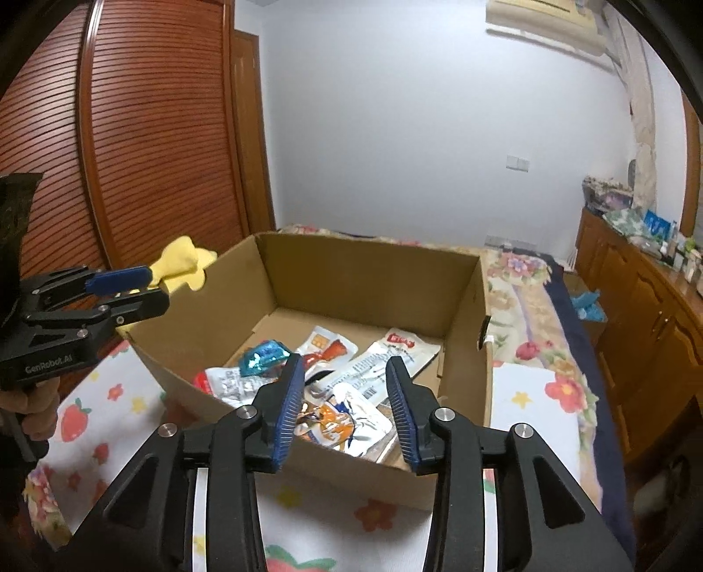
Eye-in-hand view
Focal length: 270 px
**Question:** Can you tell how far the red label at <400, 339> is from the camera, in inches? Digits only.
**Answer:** 13.2

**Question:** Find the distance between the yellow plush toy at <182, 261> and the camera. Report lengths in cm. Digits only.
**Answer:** 66.3

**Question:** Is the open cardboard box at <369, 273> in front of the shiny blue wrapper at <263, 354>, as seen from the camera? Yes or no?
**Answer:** no

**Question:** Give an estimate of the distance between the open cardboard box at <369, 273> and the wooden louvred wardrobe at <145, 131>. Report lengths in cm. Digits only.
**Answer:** 94.0

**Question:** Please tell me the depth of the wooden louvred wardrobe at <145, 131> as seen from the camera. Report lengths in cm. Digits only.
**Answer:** 62.2

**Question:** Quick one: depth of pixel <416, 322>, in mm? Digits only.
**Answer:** 343

